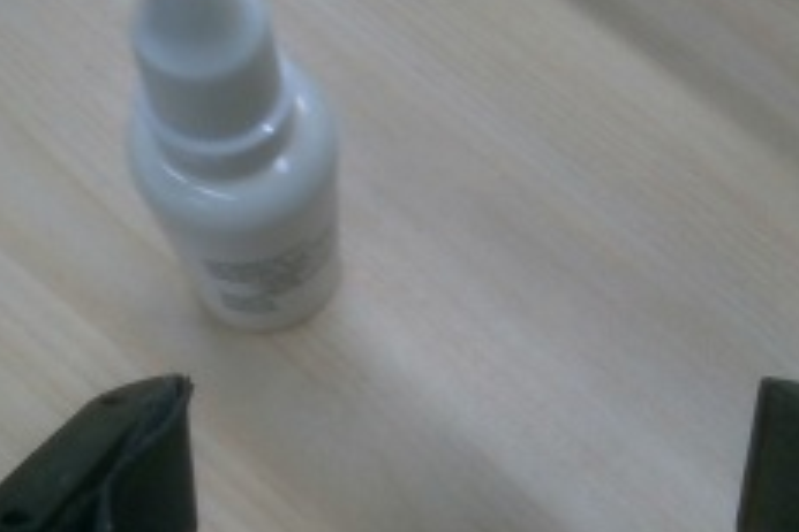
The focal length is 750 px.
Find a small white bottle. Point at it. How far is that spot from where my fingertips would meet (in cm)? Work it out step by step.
Where the fingertips would meet: at (456, 409), depth ≈ 11.2 cm
Small white bottle: at (233, 139), depth ≈ 9.4 cm
Forward = object depth − fingertip depth = 9.4 − 11.2 = -1.8 cm
Right of the fingertips ≈ -2.9 cm
Down from the fingertips ≈ -3.5 cm
Straight-line distance = √(forward² + right² + down²) = √((-1.8)² + (-2.9)² + (-3.5)²) = 4.9 cm
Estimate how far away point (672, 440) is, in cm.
15.2
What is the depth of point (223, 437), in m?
0.147
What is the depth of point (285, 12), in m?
0.170
